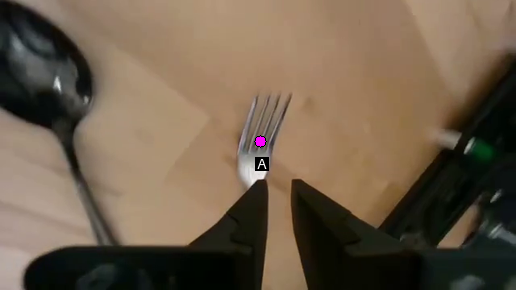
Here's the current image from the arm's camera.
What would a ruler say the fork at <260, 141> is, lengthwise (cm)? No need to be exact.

I'd say 7cm.

